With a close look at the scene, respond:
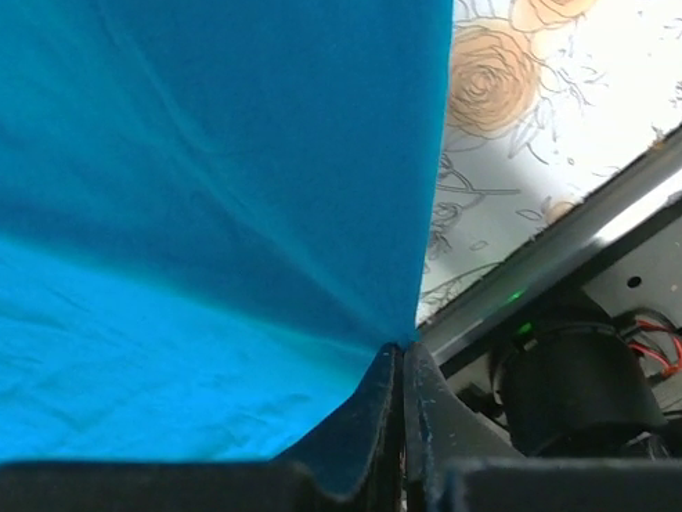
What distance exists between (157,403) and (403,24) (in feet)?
0.70

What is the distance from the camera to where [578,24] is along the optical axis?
194 mm

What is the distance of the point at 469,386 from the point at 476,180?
10.3 cm

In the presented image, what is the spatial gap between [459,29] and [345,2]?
0.04 m

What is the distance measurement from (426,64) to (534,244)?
0.295 feet

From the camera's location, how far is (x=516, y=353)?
9.95 inches

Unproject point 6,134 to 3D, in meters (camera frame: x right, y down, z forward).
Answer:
(-0.122, -0.044, 0.235)

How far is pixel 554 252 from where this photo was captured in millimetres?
243

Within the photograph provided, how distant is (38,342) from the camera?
29.1 cm

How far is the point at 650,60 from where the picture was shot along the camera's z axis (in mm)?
198

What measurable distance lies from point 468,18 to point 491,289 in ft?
0.37

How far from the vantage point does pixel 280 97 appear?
0.693ft

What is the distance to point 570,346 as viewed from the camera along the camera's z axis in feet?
0.78

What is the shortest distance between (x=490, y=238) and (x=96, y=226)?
15.8 centimetres

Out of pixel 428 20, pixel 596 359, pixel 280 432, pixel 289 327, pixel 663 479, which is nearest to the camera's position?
pixel 663 479

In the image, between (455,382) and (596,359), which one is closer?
(596,359)

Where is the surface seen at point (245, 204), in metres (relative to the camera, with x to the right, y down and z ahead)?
(-0.035, -0.019, 0.234)

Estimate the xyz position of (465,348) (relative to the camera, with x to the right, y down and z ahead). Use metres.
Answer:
(0.058, 0.043, 0.273)

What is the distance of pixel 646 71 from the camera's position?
0.658ft

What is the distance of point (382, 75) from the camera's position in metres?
0.20

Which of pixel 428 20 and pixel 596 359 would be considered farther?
pixel 596 359

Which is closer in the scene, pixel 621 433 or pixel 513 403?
pixel 621 433

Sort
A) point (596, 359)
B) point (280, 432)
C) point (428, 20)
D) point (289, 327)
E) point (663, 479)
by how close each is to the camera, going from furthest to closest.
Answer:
point (280, 432) > point (289, 327) > point (596, 359) > point (428, 20) > point (663, 479)
